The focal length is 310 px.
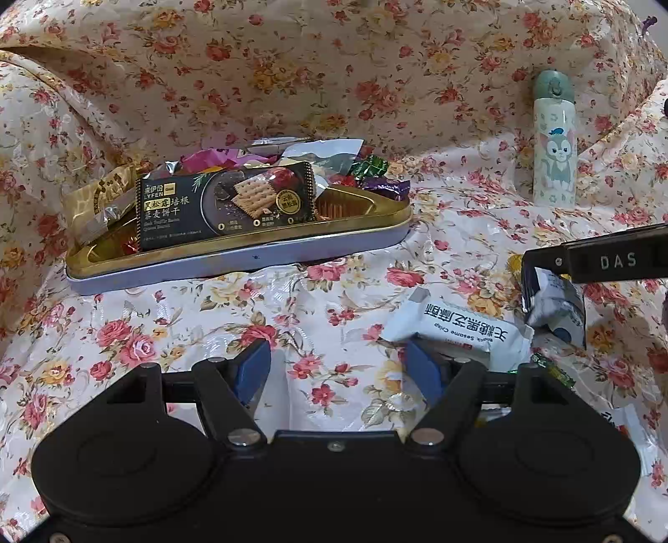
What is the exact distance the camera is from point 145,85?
26.9 cm

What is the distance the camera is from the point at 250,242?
206mm

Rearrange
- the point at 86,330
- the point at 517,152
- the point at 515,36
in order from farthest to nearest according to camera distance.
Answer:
the point at 517,152 > the point at 515,36 > the point at 86,330

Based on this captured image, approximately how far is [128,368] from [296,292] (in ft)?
0.393

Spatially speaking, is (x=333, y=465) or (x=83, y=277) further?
(x=83, y=277)

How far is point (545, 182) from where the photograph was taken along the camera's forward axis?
333 mm

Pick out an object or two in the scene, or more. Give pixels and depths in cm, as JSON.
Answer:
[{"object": "snack tray", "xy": [250, 255], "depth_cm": 21.0}, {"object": "floral cloth", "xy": [334, 300], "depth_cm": 19.9}]

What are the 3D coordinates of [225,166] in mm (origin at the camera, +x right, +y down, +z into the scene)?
(-105, -98, 266)

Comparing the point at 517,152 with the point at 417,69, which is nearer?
the point at 417,69

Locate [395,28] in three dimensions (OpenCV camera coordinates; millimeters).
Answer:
(63, -264, 256)

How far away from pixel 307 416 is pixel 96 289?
0.191 m

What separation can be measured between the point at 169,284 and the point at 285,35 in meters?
0.269

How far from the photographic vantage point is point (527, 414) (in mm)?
58

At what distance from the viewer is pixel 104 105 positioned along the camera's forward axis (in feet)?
0.834

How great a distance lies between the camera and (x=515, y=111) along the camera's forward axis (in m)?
0.360

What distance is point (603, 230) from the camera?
0.289 metres

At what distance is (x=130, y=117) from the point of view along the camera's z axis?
0.284 metres

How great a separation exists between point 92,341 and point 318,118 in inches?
13.13
